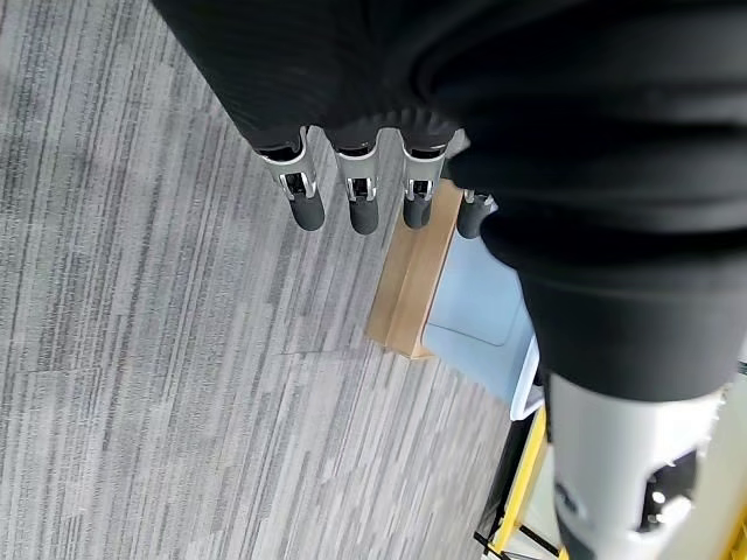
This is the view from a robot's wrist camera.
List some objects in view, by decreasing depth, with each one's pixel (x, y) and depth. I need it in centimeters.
- brown cardboard box: [414, 260]; 84.1 cm
- light blue plastic bin: [479, 323]; 74.5 cm

